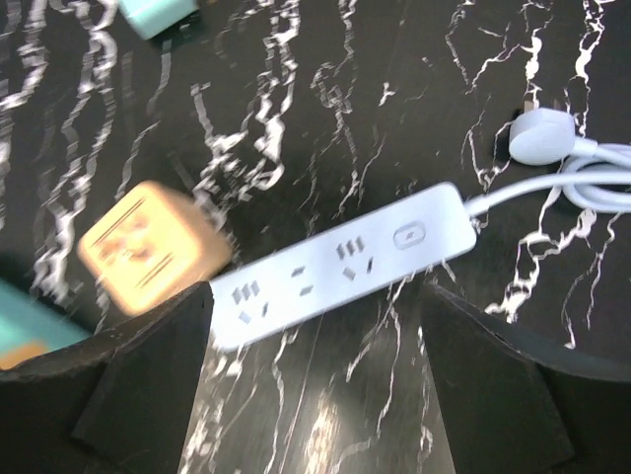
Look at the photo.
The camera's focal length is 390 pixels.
Q: In this wrist-cam shot, is the teal charger @ (150,17) on the left or the right side of the fingers?
A: That's left.
Q: How far forward, along the gripper's axis, is the teal charger @ (150,17) from the tips of the jaws?
A: Approx. 194mm.
